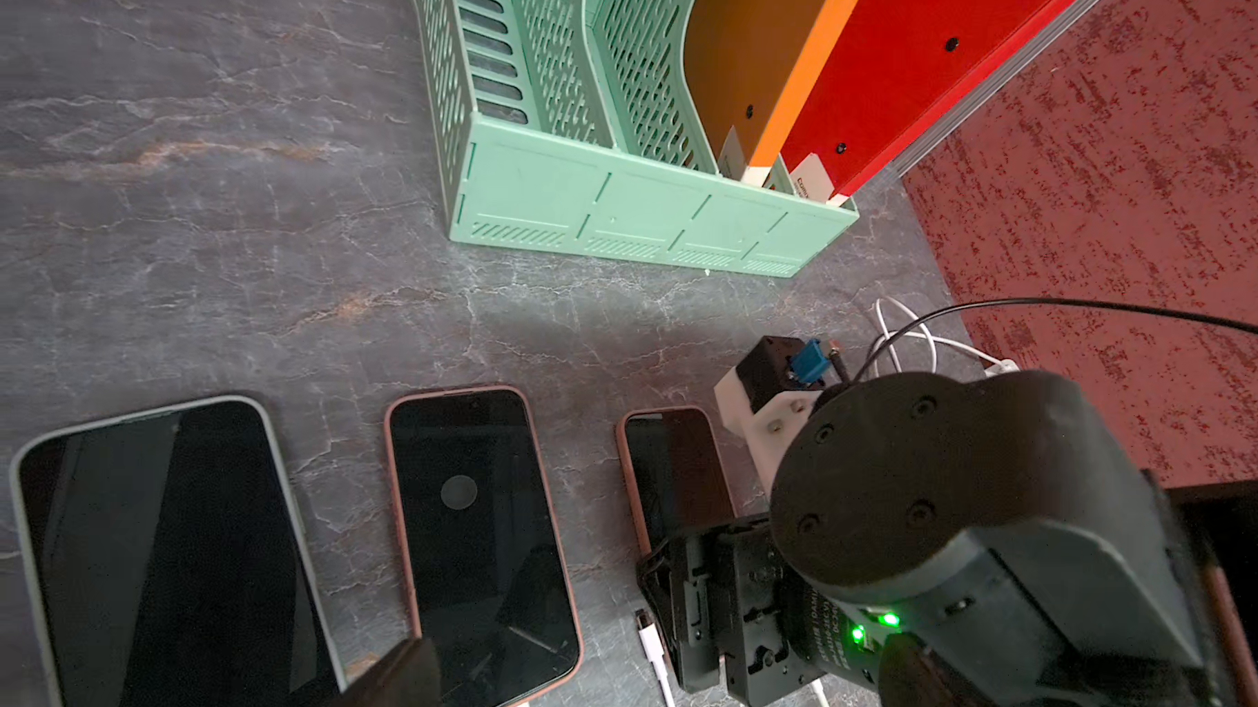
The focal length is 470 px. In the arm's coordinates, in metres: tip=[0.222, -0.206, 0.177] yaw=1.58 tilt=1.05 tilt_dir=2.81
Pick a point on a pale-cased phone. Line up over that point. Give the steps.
Pale-cased phone: at (164, 592)
Going straight down, the gripper lands at: (487, 655)
Gap right in the image ≈ -0.121 m
Gap up in the image ≈ 0.020 m
Image right, in the arm's axes = (cos(yaw), sin(yaw)) = (cos(1.58), sin(1.58)) = (-0.009, 1.000)
Image up, in the arm's axes = (-sin(yaw), cos(yaw)) = (-1.000, -0.009)
Move = gap right · image right + gap up · image up = -0.121 · (-0.009, 1.000) + 0.020 · (-1.000, -0.009) = (-0.019, -0.121) m
New position = tip + move = (0.222, -0.206) + (-0.019, -0.121) = (0.203, -0.327) m
Distance to move = √((-0.019)² + (-0.121)²) = 0.122 m
Lined up to begin with (within 0.02 m)? 0.122 ≥ 0.02, so no
